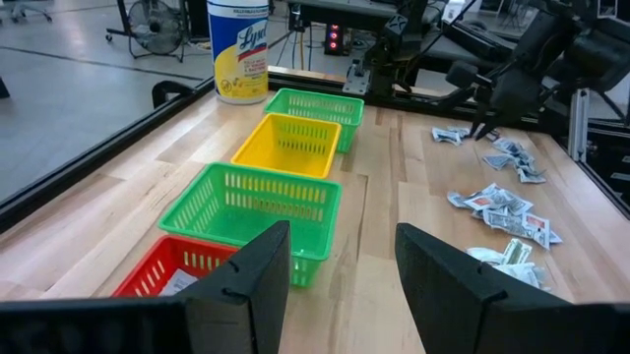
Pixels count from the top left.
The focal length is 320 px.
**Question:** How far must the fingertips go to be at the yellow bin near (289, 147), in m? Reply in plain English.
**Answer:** Straight-line range from the fingertips to the yellow bin: 0.402 metres.

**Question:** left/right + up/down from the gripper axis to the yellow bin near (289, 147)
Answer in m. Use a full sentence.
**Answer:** In the gripper's frame, pointing the fingers straight at the yellow bin near (289, 147) calls for a shift of 0.055 metres to the left and 0.067 metres down.

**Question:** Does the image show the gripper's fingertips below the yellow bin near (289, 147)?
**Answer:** Yes.

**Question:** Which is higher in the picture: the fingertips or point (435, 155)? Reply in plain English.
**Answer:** In the picture, point (435, 155) appears higher than the fingertips.

